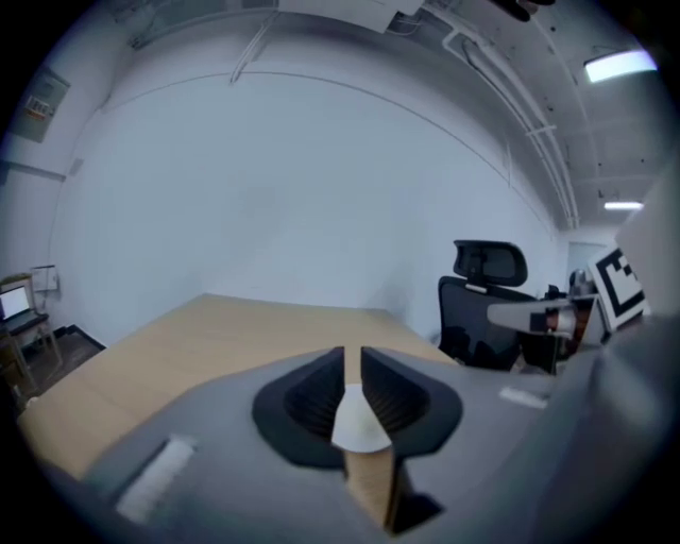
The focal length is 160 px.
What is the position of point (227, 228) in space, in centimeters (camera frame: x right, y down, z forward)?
(-54.9, -19.8, 65.3)

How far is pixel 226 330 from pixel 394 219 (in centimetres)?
92.7

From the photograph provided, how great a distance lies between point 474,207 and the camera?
3.448 feet

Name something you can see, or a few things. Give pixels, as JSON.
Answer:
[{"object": "plate", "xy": [356, 420]}]

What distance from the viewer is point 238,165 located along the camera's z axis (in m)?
0.628

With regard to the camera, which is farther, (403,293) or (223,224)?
(403,293)

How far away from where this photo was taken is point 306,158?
711 mm

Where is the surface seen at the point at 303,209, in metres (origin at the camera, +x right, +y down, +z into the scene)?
(-0.196, -0.295, 0.737)

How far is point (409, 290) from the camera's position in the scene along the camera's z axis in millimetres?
940

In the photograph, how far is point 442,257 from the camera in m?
0.988

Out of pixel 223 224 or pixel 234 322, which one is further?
pixel 223 224

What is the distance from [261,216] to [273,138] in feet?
1.409

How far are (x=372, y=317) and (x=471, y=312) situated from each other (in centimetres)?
46.6

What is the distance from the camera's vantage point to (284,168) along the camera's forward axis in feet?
2.263

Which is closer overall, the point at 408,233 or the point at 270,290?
the point at 270,290

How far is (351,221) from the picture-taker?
80.4 cm

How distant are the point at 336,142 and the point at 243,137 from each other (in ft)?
1.628

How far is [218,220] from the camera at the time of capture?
2.085ft
